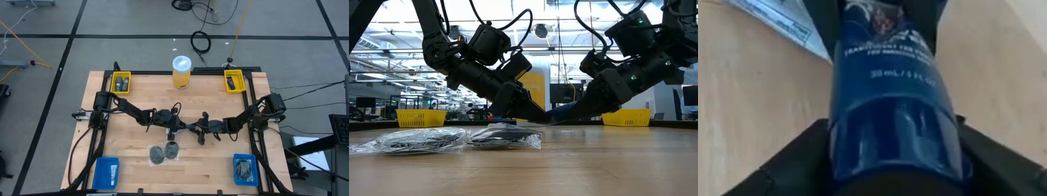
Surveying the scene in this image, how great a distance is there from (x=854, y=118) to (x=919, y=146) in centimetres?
1.5

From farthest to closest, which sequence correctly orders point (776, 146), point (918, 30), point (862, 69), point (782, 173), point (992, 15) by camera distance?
1. point (992, 15)
2. point (776, 146)
3. point (918, 30)
4. point (862, 69)
5. point (782, 173)

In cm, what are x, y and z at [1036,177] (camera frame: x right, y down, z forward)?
(2.8, 1.4, 7.5)

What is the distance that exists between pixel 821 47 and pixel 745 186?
96 millimetres

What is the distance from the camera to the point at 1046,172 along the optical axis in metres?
0.08

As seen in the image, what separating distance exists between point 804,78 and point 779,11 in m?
0.03

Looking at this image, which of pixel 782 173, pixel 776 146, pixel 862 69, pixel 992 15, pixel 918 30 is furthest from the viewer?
pixel 992 15

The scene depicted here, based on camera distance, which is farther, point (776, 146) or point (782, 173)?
point (776, 146)

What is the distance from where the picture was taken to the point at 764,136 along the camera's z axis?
0.14m

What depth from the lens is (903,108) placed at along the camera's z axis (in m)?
0.08

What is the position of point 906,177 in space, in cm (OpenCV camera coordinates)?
(0.6, 1.4, 7.4)

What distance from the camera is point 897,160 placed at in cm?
7.3

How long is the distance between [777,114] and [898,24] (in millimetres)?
61

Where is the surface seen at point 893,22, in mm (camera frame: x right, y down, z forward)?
(6, -22, 116)

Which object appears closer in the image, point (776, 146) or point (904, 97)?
point (904, 97)

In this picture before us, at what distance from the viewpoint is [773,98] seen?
6.10 inches

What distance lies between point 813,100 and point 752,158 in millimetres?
31

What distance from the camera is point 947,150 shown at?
3.11 inches

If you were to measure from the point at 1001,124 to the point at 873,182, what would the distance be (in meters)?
0.09

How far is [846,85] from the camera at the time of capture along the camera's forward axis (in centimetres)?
9.5

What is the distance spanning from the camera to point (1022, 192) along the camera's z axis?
6.9 cm

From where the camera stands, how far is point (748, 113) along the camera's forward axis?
0.495 ft

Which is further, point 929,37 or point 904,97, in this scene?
point 929,37
